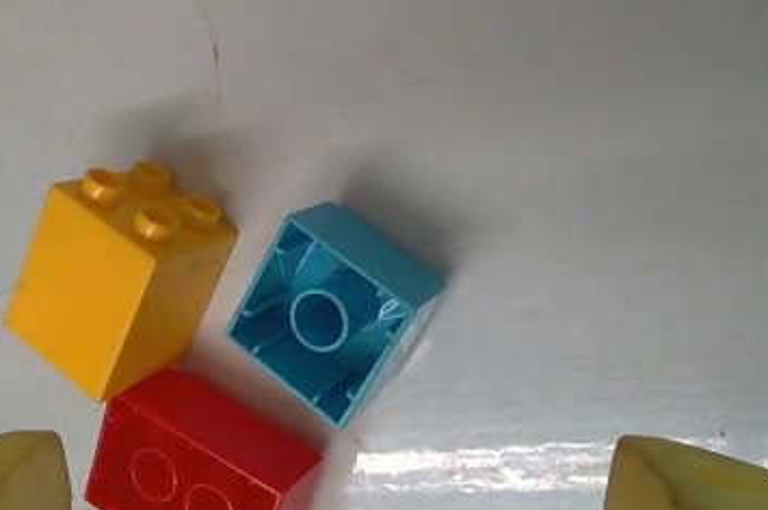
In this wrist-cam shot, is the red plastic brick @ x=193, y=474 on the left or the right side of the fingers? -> Left for the red plastic brick @ x=193, y=474.
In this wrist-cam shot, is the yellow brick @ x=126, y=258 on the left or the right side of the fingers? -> Left for the yellow brick @ x=126, y=258.
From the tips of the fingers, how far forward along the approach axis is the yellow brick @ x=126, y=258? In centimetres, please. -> 8.0 centimetres more.
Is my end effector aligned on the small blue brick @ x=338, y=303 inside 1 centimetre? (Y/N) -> N
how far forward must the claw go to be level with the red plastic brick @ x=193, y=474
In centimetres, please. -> Roughly 6.9 centimetres ahead of the tips.
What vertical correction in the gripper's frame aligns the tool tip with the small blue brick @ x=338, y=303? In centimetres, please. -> The up/down offset of the small blue brick @ x=338, y=303 from the tool axis, in the gripper's frame, is 2.6 centimetres down.
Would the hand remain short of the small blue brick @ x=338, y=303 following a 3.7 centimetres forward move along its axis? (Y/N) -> Y
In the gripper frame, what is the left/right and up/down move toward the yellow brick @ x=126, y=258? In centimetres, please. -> Aligning the claw with the yellow brick @ x=126, y=258 in the tool frame takes 4.4 centimetres left and 2.3 centimetres down.
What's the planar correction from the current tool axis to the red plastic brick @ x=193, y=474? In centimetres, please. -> The gripper should go 3.2 centimetres left and 7.2 centimetres down.
